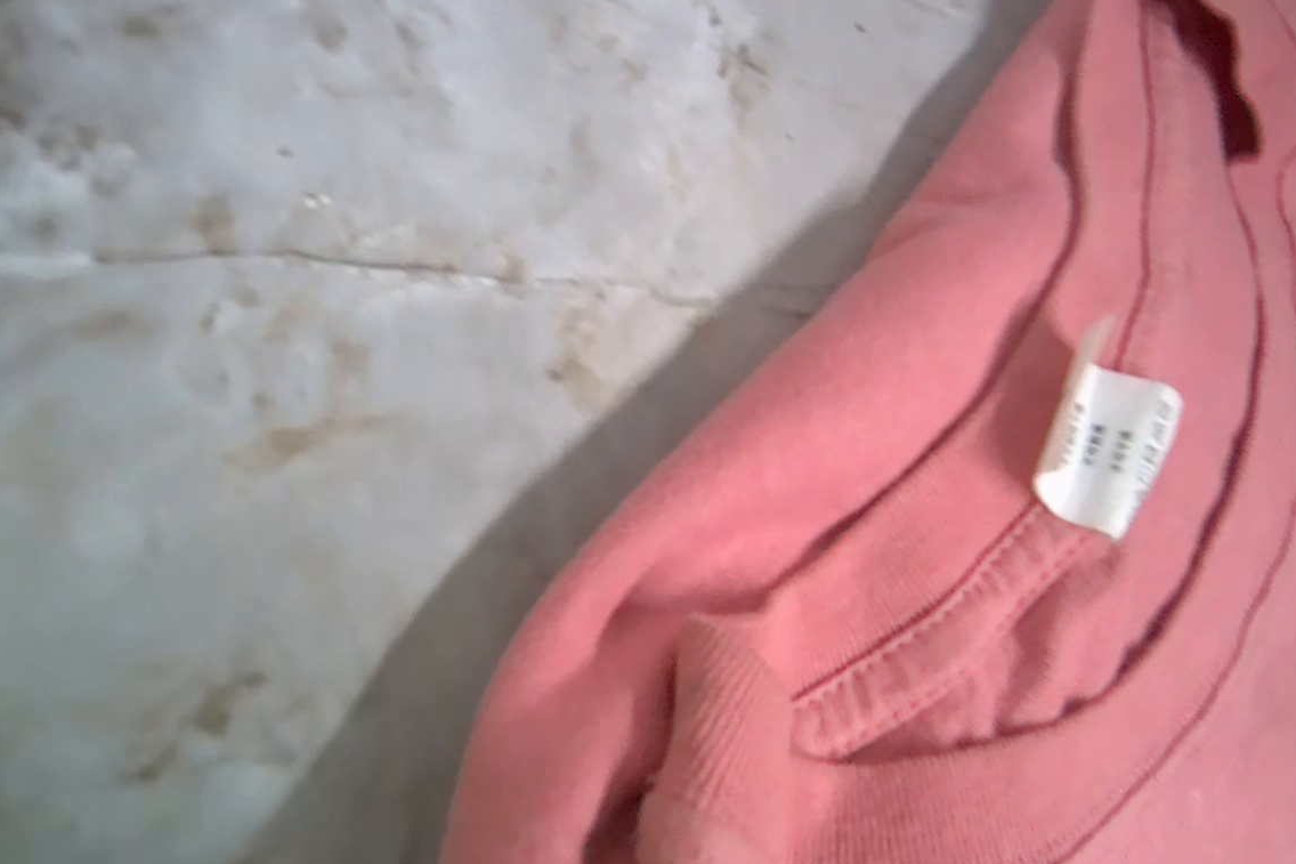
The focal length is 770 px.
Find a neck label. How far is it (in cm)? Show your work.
Position in the image: (1101, 436)
Edges: (1058, 408), (1169, 450)
Span in the image = √((1169 - 1058)² + (450 - 408)²) = 119 px
Physical span ≈ 1.7 cm
Distance from the camera = focal length · physical span / span in the image = 770 · 1.7 / 119 = 11.0 cm
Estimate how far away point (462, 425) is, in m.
0.102
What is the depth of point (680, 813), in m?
0.082
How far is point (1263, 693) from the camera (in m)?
0.135
